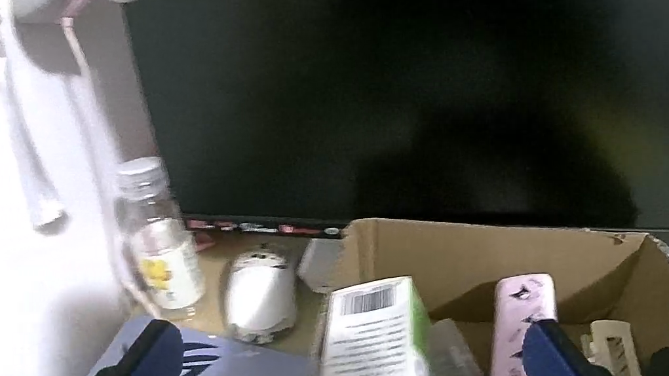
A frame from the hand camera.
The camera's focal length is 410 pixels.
**Question:** In image pixel coordinates, with x growing rightward, does the small bottle at (160,243) have a larger x value than the pink tissue pack?
1) no
2) yes
**Answer:** 1)

**Question:** If this photo were flipped horizontally, which side of the small bottle at (160,243) would the pink tissue pack appear on, left or right?
1) left
2) right
**Answer:** 1)

